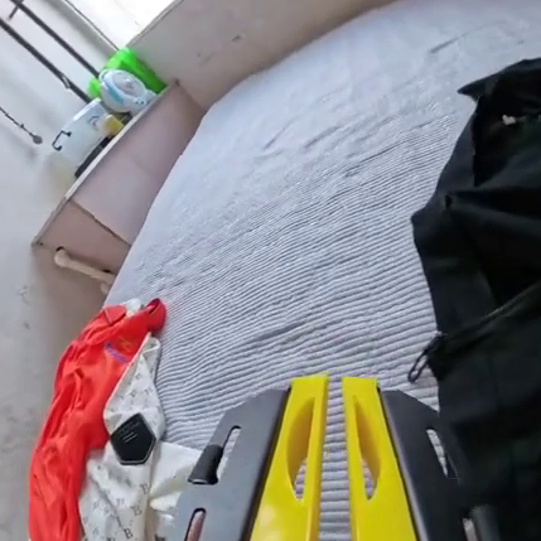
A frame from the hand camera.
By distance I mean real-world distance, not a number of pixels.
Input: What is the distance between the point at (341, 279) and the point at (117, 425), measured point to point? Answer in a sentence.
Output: The direct distance between the point at (341, 279) and the point at (117, 425) works out to 35.3 cm.
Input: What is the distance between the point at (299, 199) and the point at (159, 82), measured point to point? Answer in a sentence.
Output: The direct distance between the point at (299, 199) and the point at (159, 82) works out to 188.0 cm.
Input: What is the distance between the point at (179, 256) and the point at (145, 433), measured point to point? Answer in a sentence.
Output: The direct distance between the point at (179, 256) and the point at (145, 433) works out to 45.8 cm.
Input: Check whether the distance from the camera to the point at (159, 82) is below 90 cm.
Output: No.
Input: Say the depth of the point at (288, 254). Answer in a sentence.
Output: Seen from the camera, the point at (288, 254) lies at a depth of 51.4 cm.
